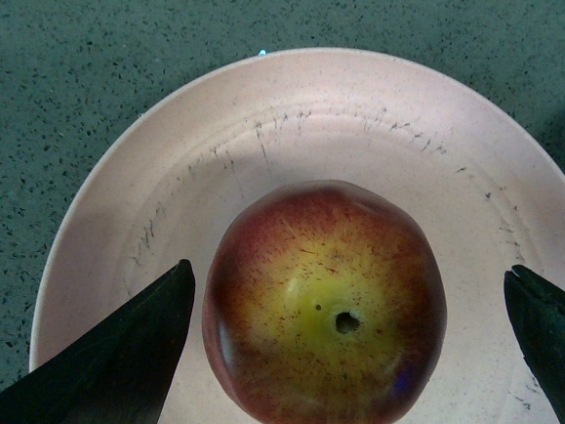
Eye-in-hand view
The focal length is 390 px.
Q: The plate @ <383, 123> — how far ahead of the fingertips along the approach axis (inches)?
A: 4.4 in from the fingertips.
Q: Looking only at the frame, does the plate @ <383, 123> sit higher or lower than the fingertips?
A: The plate @ <383, 123> is higher in the frame.
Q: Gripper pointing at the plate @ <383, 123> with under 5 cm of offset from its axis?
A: Yes.
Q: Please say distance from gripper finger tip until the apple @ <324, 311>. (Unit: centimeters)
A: Around 1.0 cm, I'd say.
